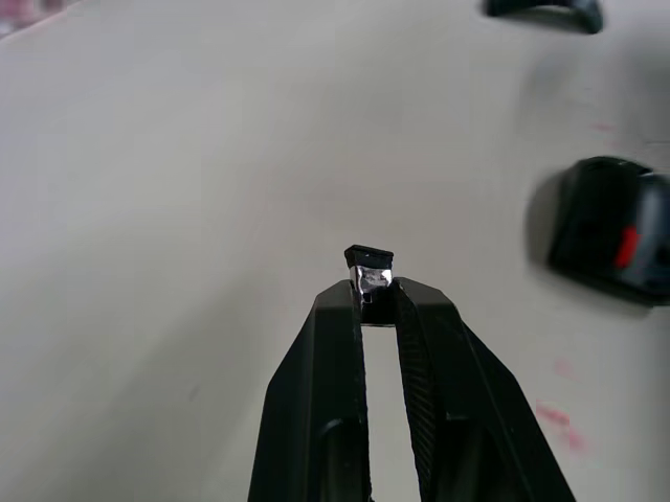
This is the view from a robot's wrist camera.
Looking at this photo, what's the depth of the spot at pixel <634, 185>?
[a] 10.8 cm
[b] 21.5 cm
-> b
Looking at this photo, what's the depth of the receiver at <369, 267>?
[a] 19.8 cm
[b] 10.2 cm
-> b
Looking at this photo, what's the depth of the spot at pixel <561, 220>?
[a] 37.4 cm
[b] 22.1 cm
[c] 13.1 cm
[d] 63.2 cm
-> b
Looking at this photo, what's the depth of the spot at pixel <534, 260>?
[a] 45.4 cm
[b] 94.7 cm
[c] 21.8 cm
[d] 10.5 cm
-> c
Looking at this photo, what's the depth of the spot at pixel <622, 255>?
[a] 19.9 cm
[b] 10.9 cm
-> a
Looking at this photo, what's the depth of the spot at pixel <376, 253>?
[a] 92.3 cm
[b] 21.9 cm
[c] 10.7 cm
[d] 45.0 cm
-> c
